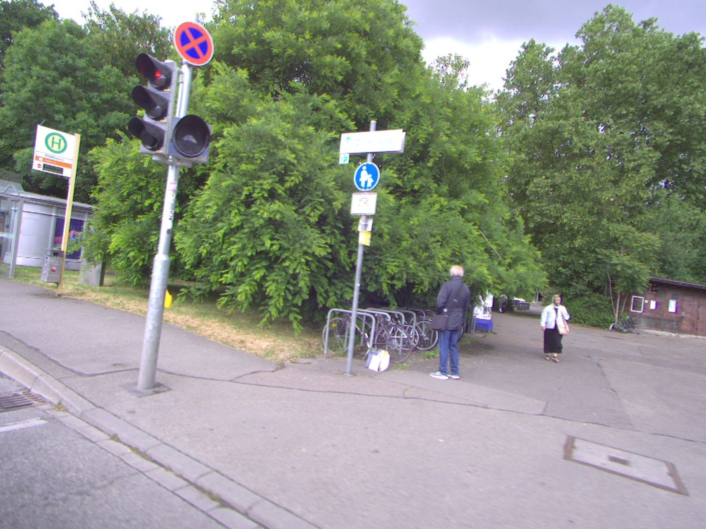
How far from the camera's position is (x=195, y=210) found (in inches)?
379

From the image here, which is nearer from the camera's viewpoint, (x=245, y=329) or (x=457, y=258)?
(x=245, y=329)

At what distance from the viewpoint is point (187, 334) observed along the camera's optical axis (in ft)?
24.5

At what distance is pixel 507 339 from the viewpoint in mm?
14832

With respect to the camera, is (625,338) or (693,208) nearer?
(625,338)

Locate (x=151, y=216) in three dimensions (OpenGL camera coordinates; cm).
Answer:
(-457, 105, -973)

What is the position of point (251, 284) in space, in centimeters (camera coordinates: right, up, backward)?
(-183, -34, -773)

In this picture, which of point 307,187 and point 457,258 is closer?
point 307,187

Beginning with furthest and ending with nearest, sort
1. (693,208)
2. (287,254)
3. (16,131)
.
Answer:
(693,208), (16,131), (287,254)

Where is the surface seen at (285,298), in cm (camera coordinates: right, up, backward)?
(-126, -61, -800)

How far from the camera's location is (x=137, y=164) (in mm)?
9422

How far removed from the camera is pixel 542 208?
2792 centimetres

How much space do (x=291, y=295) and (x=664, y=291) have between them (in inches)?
926

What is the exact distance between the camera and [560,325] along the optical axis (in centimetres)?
1075

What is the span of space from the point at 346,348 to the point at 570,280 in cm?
2140

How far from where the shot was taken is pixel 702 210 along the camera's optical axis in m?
29.9

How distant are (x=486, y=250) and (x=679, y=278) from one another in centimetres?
2035

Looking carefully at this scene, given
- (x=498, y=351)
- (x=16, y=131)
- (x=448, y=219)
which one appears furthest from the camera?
(x=16, y=131)

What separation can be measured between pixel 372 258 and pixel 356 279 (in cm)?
55

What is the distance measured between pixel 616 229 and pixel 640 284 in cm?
353

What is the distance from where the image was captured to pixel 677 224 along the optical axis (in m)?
25.5

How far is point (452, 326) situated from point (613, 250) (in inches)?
759

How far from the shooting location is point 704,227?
27.8 meters
